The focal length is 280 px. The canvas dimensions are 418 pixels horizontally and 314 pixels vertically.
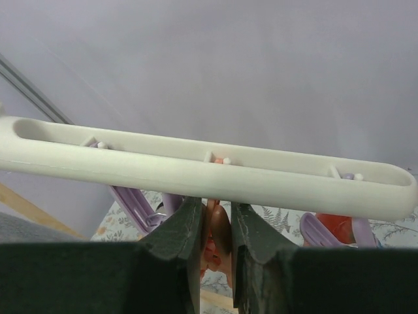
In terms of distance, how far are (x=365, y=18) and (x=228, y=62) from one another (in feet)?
0.69

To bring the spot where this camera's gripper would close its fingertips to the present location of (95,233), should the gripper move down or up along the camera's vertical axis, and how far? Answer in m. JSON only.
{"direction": "down", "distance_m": 0.210}

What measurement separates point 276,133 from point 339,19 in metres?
0.24

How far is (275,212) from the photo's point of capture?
23.55 inches

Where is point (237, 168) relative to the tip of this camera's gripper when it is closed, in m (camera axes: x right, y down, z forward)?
(0.006, -0.016, -0.044)

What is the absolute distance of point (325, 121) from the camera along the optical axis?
0.51 meters

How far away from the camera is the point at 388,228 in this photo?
46.7 centimetres

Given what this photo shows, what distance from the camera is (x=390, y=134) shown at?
0.48m

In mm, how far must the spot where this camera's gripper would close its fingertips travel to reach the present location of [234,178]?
47

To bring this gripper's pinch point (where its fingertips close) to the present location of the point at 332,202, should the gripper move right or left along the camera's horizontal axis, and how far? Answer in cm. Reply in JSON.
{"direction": "right", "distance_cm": 3.9}

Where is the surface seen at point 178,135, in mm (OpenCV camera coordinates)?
(-75, -51, 692)

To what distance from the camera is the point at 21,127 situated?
0.405 feet

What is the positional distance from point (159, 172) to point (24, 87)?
797 millimetres

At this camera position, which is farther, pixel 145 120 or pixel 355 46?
pixel 145 120

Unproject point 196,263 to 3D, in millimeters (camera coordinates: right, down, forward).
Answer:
(-4, 30, 80)

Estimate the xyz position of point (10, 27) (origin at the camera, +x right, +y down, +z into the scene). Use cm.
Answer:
(-41.2, -27.0, 60.1)

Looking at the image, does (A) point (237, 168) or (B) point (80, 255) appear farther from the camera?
(A) point (237, 168)

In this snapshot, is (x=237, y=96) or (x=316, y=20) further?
(x=237, y=96)

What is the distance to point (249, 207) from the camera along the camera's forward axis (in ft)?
0.37

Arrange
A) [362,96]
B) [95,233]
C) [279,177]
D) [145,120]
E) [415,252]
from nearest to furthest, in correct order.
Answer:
1. [415,252]
2. [279,177]
3. [362,96]
4. [145,120]
5. [95,233]

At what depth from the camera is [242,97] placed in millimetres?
531

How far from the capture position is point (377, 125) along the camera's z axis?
0.47m

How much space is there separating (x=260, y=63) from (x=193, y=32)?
0.398 ft

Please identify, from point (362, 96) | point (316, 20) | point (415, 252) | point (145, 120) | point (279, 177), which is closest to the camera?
point (415, 252)

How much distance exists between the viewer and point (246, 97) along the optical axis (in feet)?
1.73

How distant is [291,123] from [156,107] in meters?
0.30

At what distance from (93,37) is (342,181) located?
0.57m
